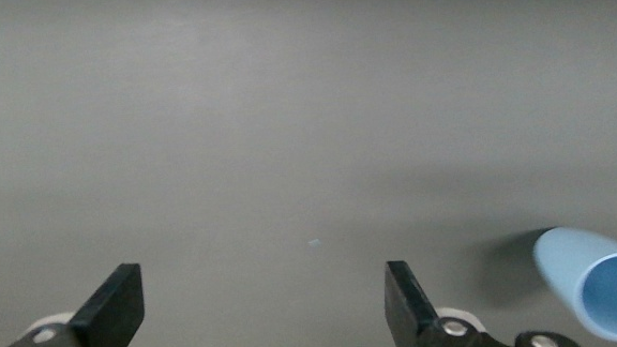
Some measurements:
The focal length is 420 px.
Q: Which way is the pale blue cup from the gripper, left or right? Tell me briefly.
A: Right.
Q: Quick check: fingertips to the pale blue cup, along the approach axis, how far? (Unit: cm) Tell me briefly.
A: 20.4 centimetres ahead.
